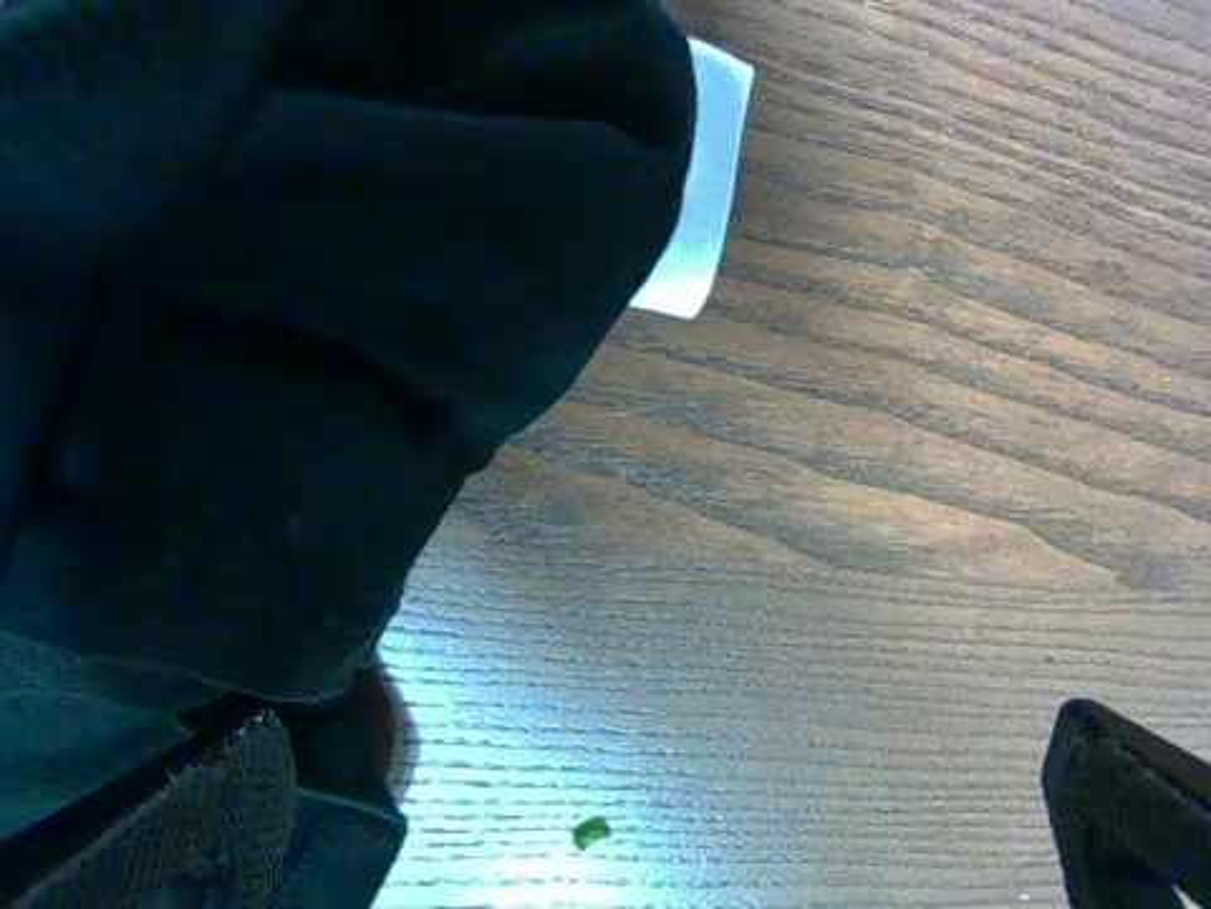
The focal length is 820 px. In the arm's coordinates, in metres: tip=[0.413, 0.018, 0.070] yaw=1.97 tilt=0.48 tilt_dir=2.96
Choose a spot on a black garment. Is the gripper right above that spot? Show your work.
Black garment: pixel (256, 231)
Spot straight below the gripper: (542, 592)
Offset right in the picture ≈ -0.047 m
Offset up in the picture ≈ 0.063 m
Picture right, in the arm's axes = (cos(yaw), sin(yaw)) = (cos(1.97), sin(1.97)) = (-0.389, 0.921)
Picture up, in the arm's axes = (-sin(yaw), cos(yaw)) = (-0.921, -0.389)
Move = offset right × picture right + offset up × picture up = -0.047 × (-0.389, 0.921) + 0.063 × (-0.921, -0.389) = (-0.040, -0.068) m
Goal = tip + move = (0.413, 0.018) + (-0.040, -0.068) = (0.373, -0.050) m
Distance to move = √((-0.040)² + (-0.068)²) = 0.079 m
Lined up (within 0.02 m)? 0.079 ≥ 0.02, so no
